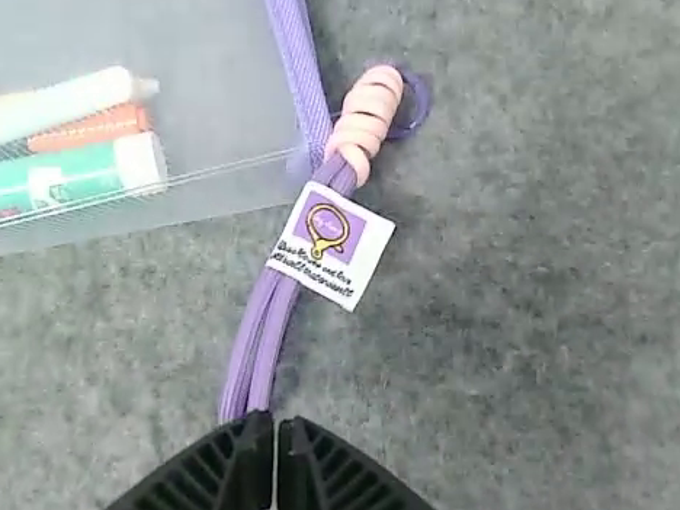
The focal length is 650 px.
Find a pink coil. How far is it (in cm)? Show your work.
Pixel: (368, 109)
Edges: (341, 112), (388, 131)
Size in pixels = √((388 - 341)² + (131 - 112)²) = 51 px
Real size ≈ 1.7 cm
Depth = focal length · real size / size in pixels = 650 · 1.7 / 51 = 21.7 cm
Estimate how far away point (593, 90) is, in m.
0.239
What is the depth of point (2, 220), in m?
0.240
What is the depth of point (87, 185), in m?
0.238
